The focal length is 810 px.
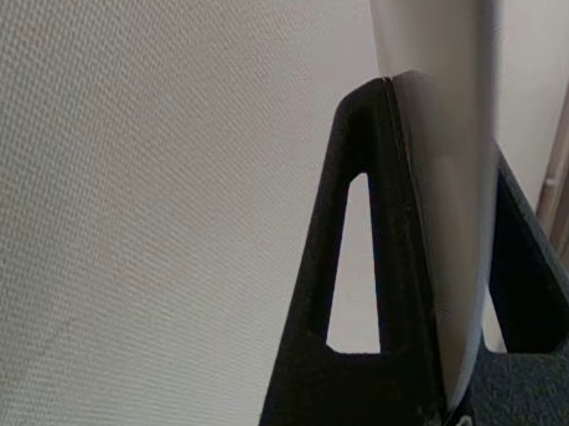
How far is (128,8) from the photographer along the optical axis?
16.4cm

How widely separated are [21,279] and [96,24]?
2.08 inches

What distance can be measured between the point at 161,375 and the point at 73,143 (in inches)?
3.68

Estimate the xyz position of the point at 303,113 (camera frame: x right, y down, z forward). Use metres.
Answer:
(0.005, -0.032, 0.257)

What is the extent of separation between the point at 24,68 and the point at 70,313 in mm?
62

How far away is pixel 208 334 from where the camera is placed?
25.3 cm

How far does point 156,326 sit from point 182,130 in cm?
5.6

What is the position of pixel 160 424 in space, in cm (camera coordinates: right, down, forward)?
(-3.7, 6.2, 24.8)

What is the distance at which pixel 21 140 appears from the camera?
15.1 cm

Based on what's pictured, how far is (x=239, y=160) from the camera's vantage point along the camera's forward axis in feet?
0.754

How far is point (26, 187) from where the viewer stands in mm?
156

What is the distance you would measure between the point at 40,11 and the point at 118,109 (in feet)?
0.112

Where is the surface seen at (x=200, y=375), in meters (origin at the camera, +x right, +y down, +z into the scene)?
(-0.027, 0.051, 0.260)

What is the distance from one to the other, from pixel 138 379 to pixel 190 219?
0.150ft

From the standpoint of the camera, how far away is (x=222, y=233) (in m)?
0.236

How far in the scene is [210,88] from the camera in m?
0.202

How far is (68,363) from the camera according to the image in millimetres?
191

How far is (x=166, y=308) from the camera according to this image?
22.3 cm
